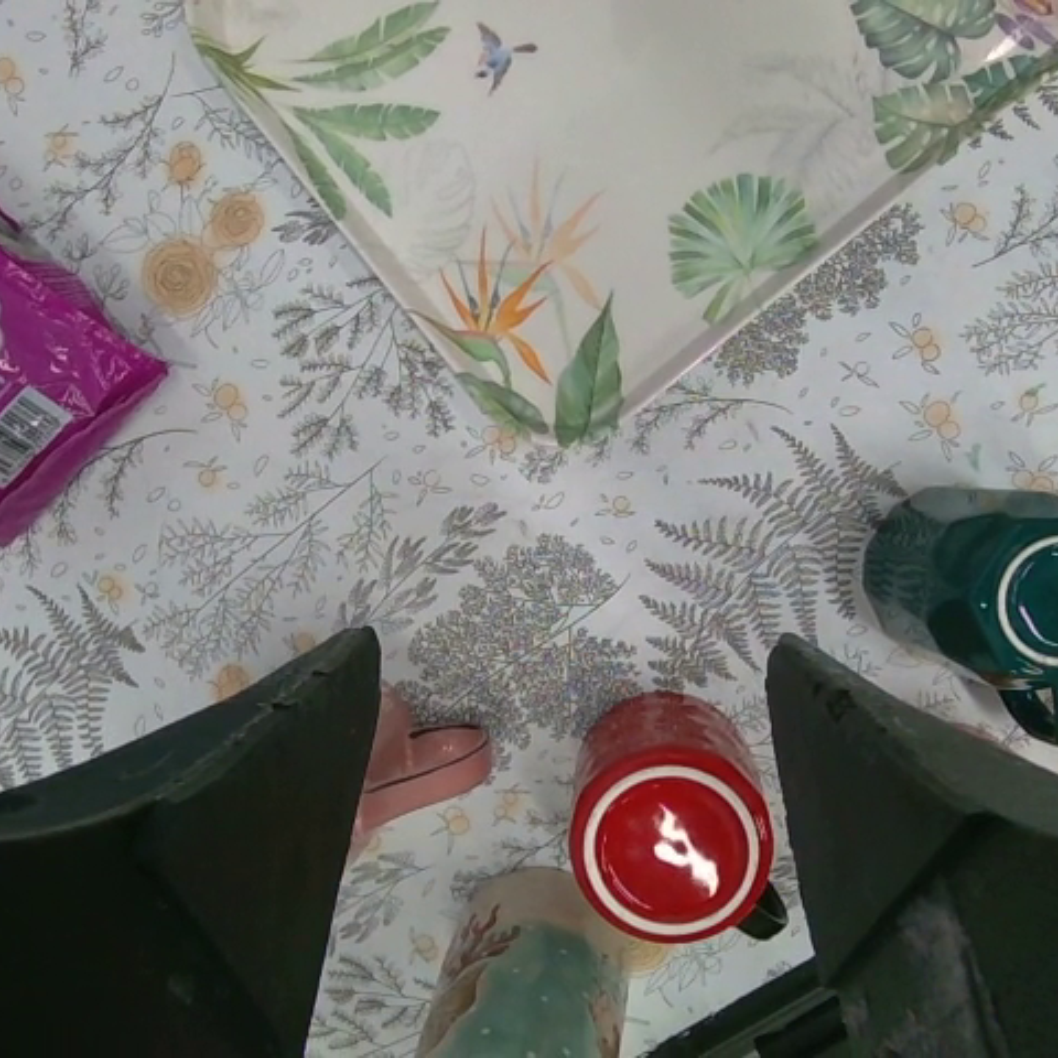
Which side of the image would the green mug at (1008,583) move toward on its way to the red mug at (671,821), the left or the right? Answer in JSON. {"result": "left"}
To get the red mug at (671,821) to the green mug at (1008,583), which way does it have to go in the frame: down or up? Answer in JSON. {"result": "up"}
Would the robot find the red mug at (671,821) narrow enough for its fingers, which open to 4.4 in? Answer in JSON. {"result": true}
